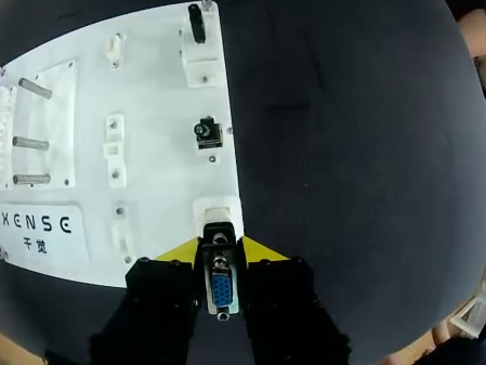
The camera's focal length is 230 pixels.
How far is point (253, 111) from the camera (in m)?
0.182
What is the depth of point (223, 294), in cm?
9.2
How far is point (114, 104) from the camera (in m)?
0.171
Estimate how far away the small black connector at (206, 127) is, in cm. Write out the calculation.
Physical size ≈ 2.1 cm
Endpoints: (204, 117), (211, 147)
Apparent size = √((211 - 204)² + (147 - 117)²) = 31 px
Depth = focal length × physical size / apparent size = 230 × 2.1 / 31 = 15.6 cm
